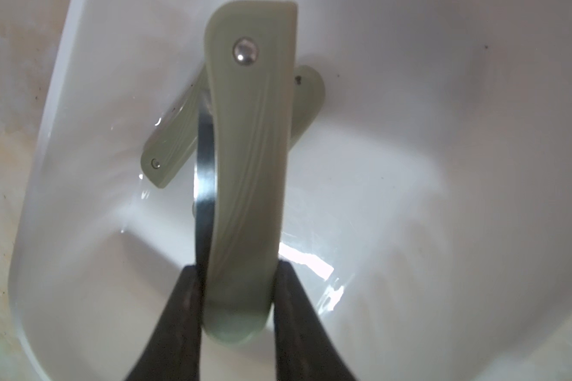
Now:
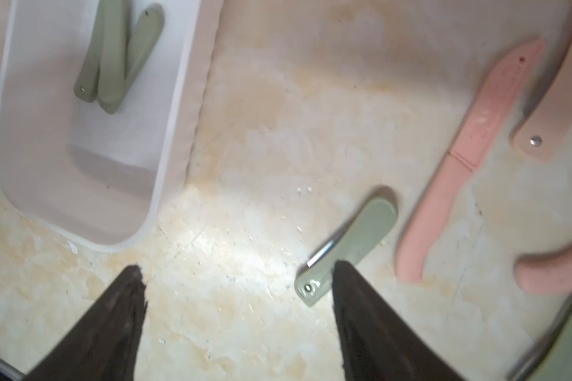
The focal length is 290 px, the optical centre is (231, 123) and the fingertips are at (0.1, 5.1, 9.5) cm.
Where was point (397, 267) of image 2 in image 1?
out of view
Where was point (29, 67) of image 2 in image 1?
[80, 125]
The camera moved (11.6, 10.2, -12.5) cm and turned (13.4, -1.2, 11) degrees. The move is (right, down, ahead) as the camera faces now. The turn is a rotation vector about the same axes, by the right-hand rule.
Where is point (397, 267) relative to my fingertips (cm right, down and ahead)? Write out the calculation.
In image 1: out of view, so can't triangulate
Depth by eye ≈ 20.6 cm
Right of the camera ≈ 11.8 cm
Down from the camera ≈ 9.5 cm
From the fingertips = (right, down, depth) − fingertips = (11.8, 9.5, 20.6) − (0.1, 5.1, 9.5) = (11.7, 4.4, 11.1) cm
Between the fingers? no
